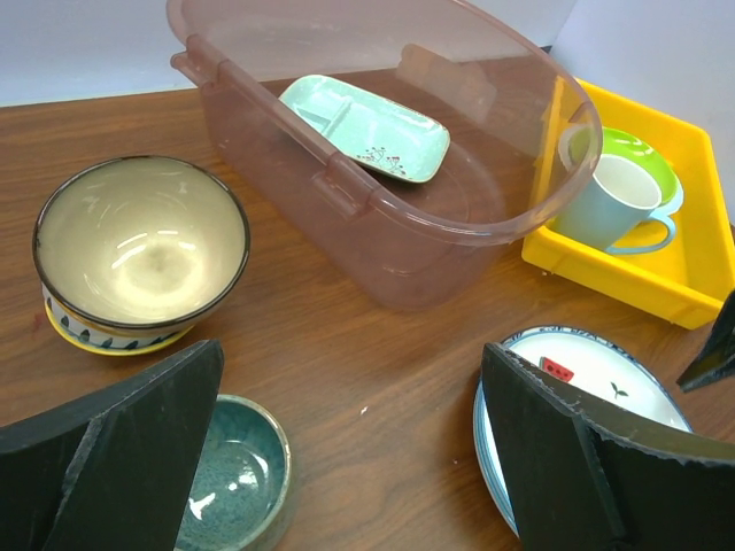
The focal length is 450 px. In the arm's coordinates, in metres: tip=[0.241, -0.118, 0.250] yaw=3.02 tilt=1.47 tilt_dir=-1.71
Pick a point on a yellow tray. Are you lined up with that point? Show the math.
Yellow tray: pixel (651, 284)
Where the gripper would land if lowered straight down: (304, 494)
Offset right in the picture ~ 0.344 m
Offset up in the picture ~ 0.201 m
Picture right, in the arm's axes = (cos(yaw), sin(yaw)) = (cos(3.02), sin(3.02)) = (-0.993, 0.121)
Picture up, in the arm's axes = (-sin(yaw), cos(yaw)) = (-0.121, -0.993)
Move = offset right * picture right + offset up * picture up = 0.344 * (-0.993, 0.121) + 0.201 * (-0.121, -0.993) = (-0.366, -0.158) m
Goal = tip + move = (0.241, -0.118) + (-0.366, -0.158) = (-0.125, -0.276) m
Length of the move = sqrt((-0.366)**2 + (-0.158)**2) = 0.399 m
Lined up (within 0.02 m)? 0.399 >= 0.02, so no
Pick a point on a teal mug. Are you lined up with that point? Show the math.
Teal mug: pixel (621, 198)
Where the gripper would land if lowered straight down: (304, 494)
Offset right in the picture ~ 0.312 m
Offset up in the picture ~ 0.284 m
Picture right, in the arm's axes = (cos(yaw), sin(yaw)) = (cos(3.02), sin(3.02)) = (-0.993, 0.121)
Picture up, in the arm's axes = (-sin(yaw), cos(yaw)) = (-0.121, -0.993)
Move = offset right * picture right + offset up * picture up = 0.312 * (-0.993, 0.121) + 0.284 * (-0.121, -0.993) = (-0.344, -0.244) m
Goal = tip + move = (0.241, -0.118) + (-0.344, -0.244) = (-0.103, -0.362) m
Length of the move = sqrt((-0.344)**2 + (-0.244)**2) = 0.422 m
Lined up (within 0.02 m)? 0.422 >= 0.02, so no
